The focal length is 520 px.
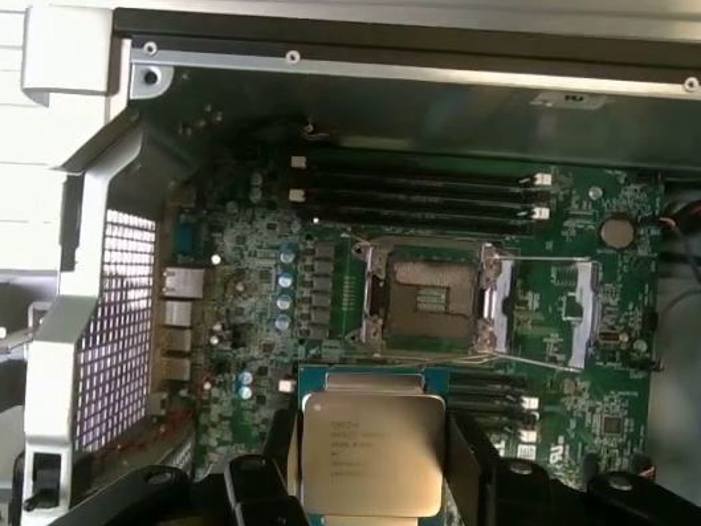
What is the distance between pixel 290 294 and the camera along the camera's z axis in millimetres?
332

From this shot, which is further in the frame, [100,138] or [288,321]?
[288,321]

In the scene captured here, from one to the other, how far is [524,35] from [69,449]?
0.710 feet

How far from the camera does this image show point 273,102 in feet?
0.797

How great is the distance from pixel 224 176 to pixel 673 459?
0.346m

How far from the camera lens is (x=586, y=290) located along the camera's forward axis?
282 millimetres

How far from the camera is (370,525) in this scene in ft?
0.468

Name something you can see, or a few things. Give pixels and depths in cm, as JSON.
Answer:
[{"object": "green motherboard", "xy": [595, 394], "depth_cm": 33.8}, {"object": "cpu", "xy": [373, 469], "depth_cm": 14.3}]

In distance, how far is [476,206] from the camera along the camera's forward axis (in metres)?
0.335

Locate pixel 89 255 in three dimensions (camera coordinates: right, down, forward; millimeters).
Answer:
(-100, -3, 196)

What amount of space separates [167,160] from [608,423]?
1.014 feet

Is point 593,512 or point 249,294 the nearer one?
point 593,512

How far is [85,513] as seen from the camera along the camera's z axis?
0.084 metres

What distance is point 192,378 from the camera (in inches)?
12.87

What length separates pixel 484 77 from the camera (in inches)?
7.25

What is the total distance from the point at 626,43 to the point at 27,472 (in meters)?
0.260

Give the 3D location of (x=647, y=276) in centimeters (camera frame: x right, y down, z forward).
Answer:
(19.1, 0.9, 34.1)
